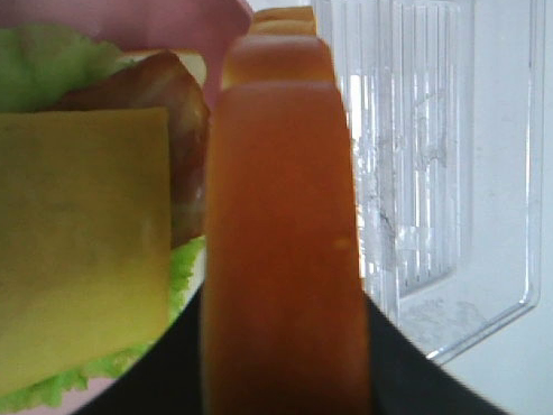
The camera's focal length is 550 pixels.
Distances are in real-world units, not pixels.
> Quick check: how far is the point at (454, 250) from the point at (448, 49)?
about 128 mm
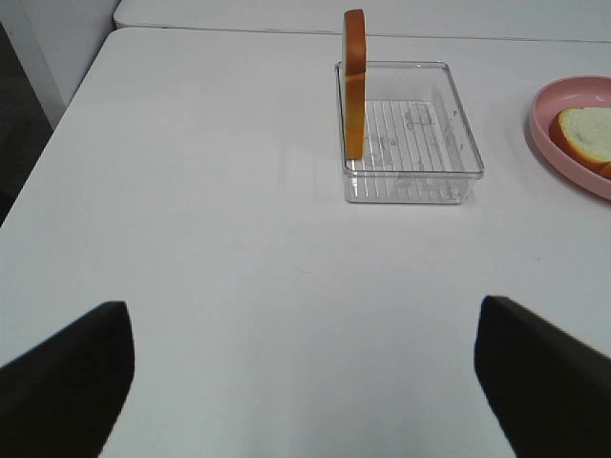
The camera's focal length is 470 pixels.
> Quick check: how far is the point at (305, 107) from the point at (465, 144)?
about 198 mm
